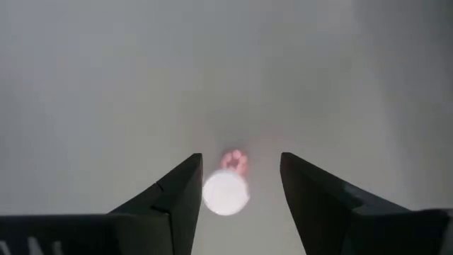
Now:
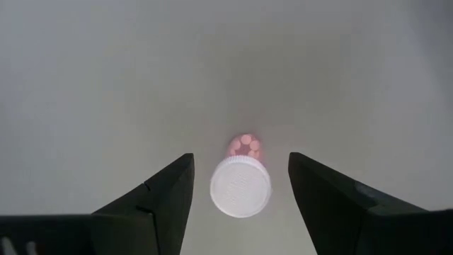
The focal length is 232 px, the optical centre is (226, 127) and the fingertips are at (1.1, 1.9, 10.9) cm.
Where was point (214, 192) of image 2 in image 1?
[206, 195]
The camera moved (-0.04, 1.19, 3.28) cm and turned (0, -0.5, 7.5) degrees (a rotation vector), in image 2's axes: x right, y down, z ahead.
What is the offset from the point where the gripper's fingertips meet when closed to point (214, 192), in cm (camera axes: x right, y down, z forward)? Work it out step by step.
Same point in image 1: (206, 195)
Lens distortion: small
Without the rotation = (206, 195) rotated by (0, 0.5, -7.5) degrees = (217, 197)
Shift in y = 197 - 192 = 5 px, too small to triangulate
Depth by eye ~ 9.6 cm
Right of the camera = (x - centre x) * depth / focal length = (214 - 226) * 9.6 / 232 = -0.5 cm
Down from the camera = (y - centre y) * depth / focal length = (192 - 127) * 9.6 / 232 = 2.7 cm
Offset = (right, down, depth) - fingertips = (-0.5, 2.7, 9.6) - (1.1, 1.9, 10.9) = (-1.6, 0.8, -1.3) cm
If I closed now, would that point be between the fingertips? yes
